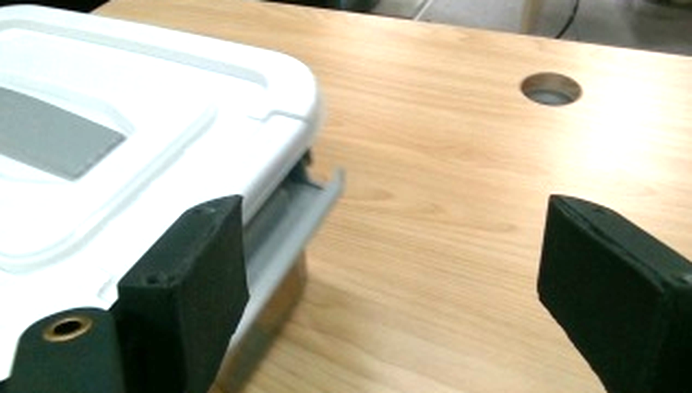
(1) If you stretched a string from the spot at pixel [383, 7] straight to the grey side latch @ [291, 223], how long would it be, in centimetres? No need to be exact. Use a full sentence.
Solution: The actual distance between the spot at pixel [383, 7] and the grey side latch @ [291, 223] is close to 190cm.
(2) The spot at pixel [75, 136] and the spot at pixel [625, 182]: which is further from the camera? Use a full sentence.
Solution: In this photo, of the spot at pixel [75, 136] and the spot at pixel [625, 182], the more distant one is the spot at pixel [625, 182].
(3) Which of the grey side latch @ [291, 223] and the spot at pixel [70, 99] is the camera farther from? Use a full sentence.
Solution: For the grey side latch @ [291, 223] versus the spot at pixel [70, 99], the deeper object is the spot at pixel [70, 99].
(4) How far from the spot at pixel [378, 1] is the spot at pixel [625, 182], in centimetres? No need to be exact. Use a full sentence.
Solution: As the crow flies, the spot at pixel [625, 182] to the spot at pixel [378, 1] is 183cm.
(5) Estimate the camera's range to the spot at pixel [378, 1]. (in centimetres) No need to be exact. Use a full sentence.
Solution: The spot at pixel [378, 1] appears at a camera distance of 196cm.
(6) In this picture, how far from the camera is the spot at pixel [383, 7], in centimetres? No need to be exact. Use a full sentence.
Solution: The depth at the spot at pixel [383, 7] is 191cm.
